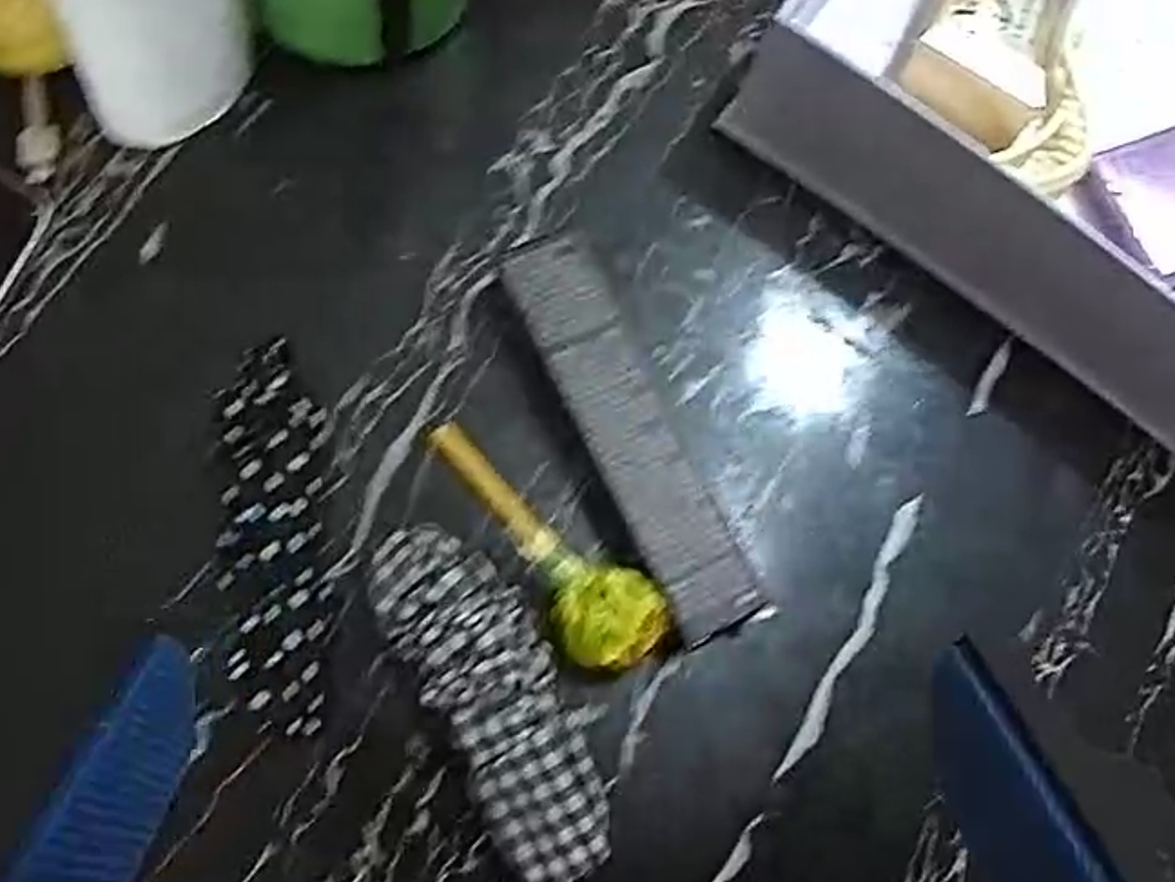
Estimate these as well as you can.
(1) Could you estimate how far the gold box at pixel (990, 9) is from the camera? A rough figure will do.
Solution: 33 cm.
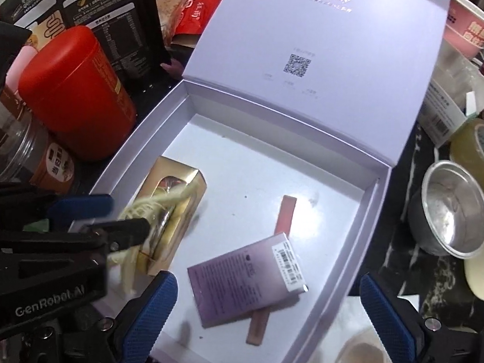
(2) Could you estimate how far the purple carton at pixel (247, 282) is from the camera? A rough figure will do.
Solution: 18 cm.
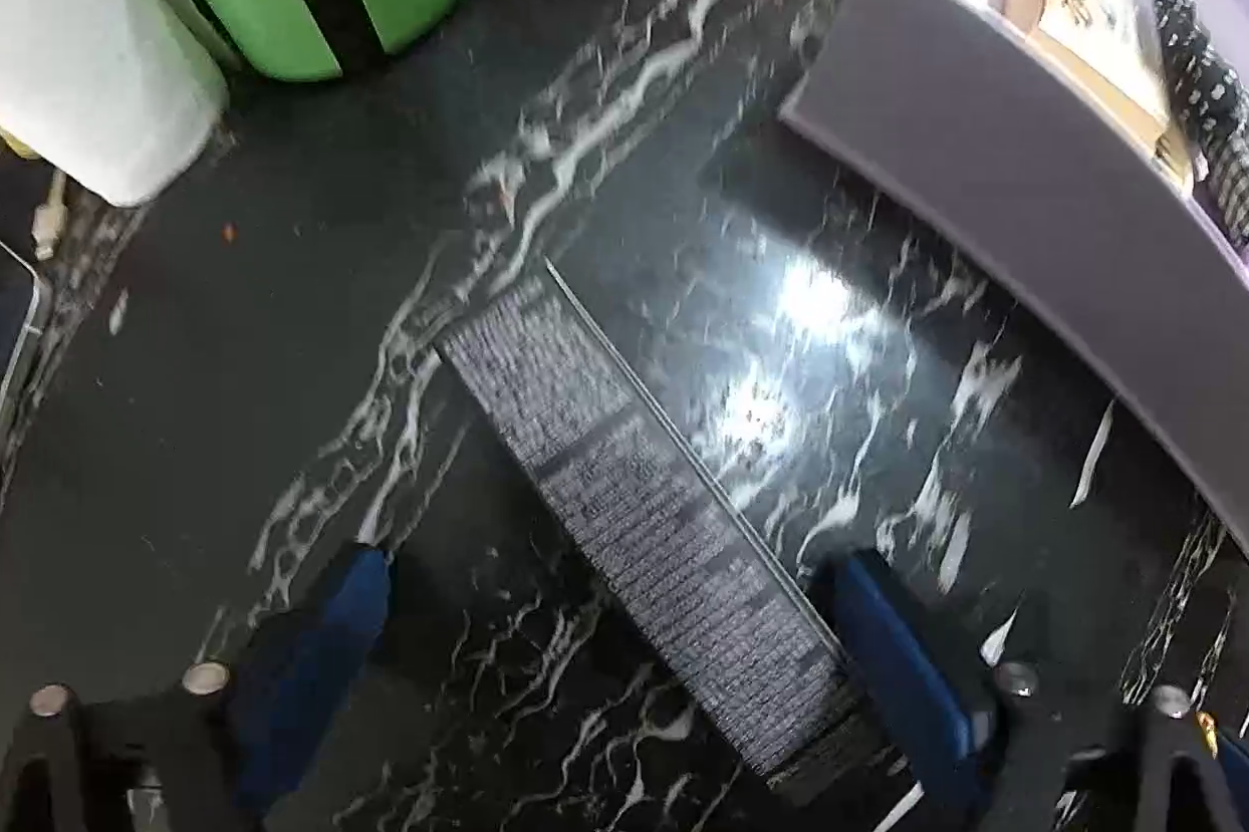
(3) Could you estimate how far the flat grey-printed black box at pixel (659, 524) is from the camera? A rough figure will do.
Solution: 11 cm.
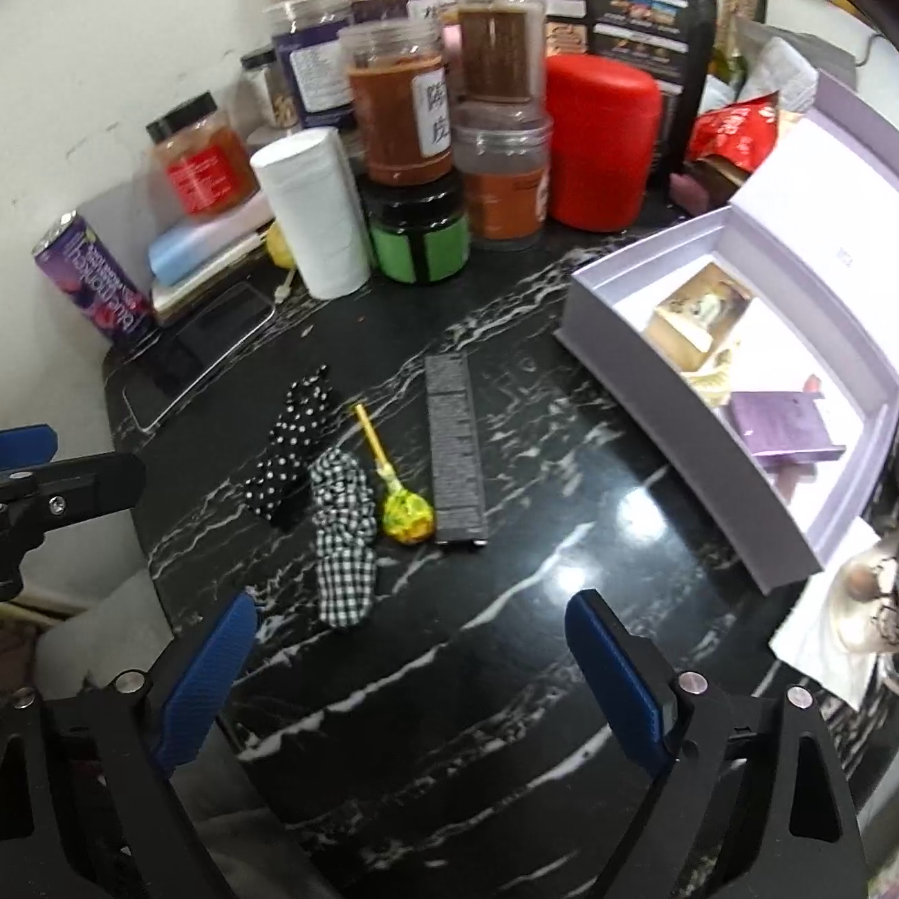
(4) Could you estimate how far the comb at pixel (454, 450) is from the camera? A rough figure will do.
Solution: 23 cm.
